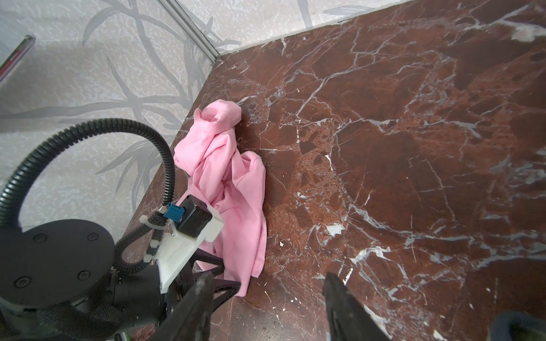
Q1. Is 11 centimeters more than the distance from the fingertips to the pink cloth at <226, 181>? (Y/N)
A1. N

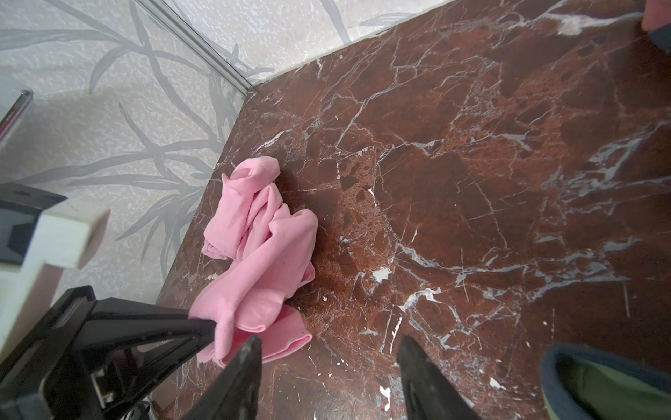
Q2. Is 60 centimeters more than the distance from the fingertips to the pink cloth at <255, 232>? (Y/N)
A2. Y

